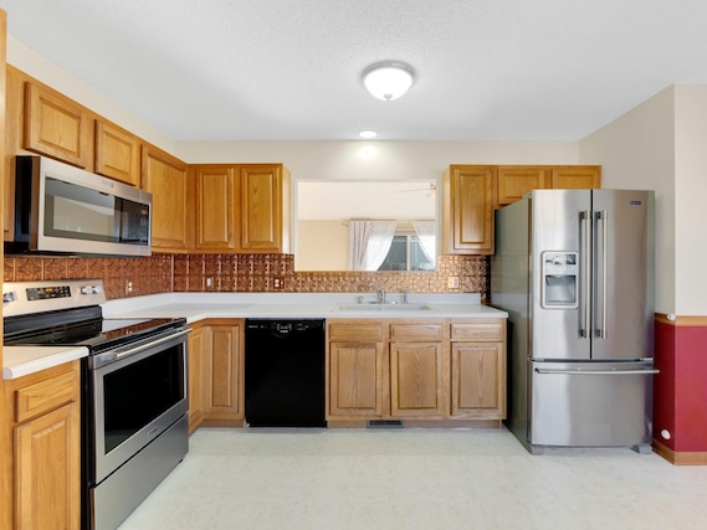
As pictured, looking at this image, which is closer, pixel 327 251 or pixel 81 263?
pixel 81 263

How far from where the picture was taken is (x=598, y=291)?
2.42m

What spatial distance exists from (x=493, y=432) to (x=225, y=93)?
3143 mm

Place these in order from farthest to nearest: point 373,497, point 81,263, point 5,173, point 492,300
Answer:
point 492,300, point 81,263, point 373,497, point 5,173

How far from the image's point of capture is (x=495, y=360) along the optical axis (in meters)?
2.80

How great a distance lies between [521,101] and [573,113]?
53 centimetres

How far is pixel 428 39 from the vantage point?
1915 mm

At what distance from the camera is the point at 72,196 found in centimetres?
196

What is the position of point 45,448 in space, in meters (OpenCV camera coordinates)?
(-1.18, 0.71, 1.49)

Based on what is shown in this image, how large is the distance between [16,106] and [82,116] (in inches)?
14.9

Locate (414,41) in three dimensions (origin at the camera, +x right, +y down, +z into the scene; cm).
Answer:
(32, -117, 194)

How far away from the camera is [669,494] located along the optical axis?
6.54ft

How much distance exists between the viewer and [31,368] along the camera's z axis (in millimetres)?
1419

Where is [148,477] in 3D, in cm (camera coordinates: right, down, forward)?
(-110, 115, 208)

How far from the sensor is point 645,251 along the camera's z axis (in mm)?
2413

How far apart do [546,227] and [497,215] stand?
701 mm

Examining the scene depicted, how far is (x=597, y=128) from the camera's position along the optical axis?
10.1ft

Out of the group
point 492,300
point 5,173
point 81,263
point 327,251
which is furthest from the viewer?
point 327,251

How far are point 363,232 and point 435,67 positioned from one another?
4503mm

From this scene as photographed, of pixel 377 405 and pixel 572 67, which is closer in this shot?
pixel 572 67

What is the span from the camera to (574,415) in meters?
2.45

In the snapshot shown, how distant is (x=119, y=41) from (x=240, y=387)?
7.63ft

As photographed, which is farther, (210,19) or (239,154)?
(239,154)
